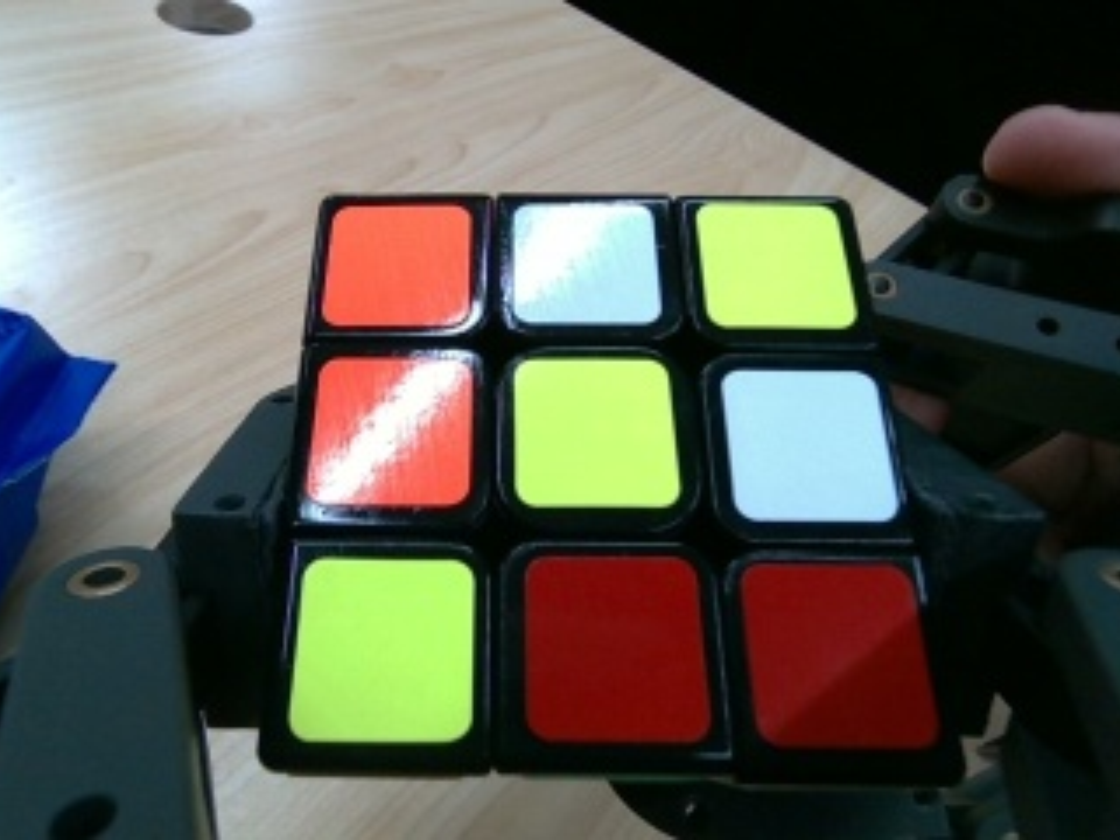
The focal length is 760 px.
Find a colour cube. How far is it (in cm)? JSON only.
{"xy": [603, 565], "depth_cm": 7.4}
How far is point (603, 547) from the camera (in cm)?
7.5
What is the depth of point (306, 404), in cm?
8.2
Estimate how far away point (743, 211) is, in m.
0.090
